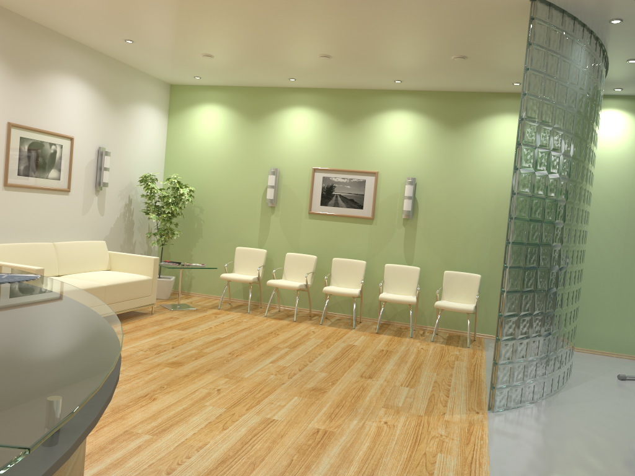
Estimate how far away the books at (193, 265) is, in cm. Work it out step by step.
Edge pixels: (179, 264), (205, 266)
True size ≈ 36.0 cm
Apparent size = √((205 - 179)² + (266 - 264)²) = 26 px
Focal length ≈ 550 px
Distance = focal length × true size / apparent size = 550 × 36.0 / 26 = 761.5 cm
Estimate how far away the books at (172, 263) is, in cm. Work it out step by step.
Edge pixels: (161, 262), (181, 264)
True size ≈ 28.0 cm
Apparent size = √((181 - 161)² + (264 - 262)²) = 20 px
Distance = focal length × true size / apparent size = 550 × 28.0 / 20 = 770.0 cm
